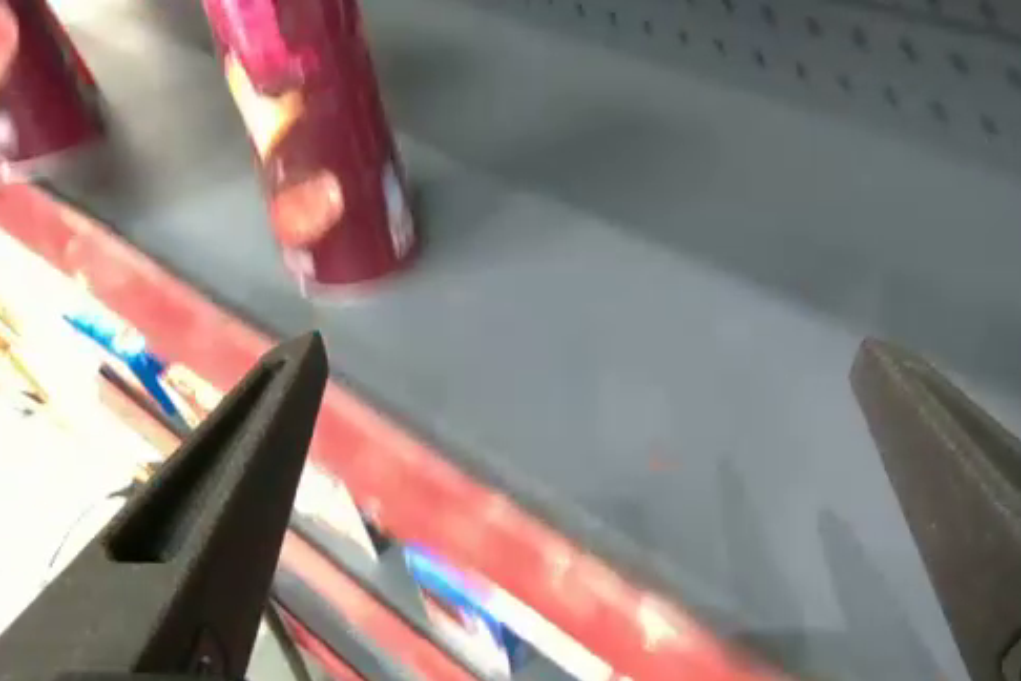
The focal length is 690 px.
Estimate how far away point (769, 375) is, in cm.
27.6
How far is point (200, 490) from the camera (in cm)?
8.9
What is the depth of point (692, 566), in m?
0.227
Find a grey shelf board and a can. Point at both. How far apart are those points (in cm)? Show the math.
Grey shelf board: pixel (685, 230), depth ~ 33.4 cm
Can: pixel (293, 51), depth ~ 23.2 cm
Offset in the image plane ~ 15.9 cm
Depth offset = 33.4 - 23.2 = 10.2 cm
Straight-line distance = sqrt(offset in the image plane**2 + depth offset**2) = sqrt(15.9**2 + 10.2**2) = 18.9 cm
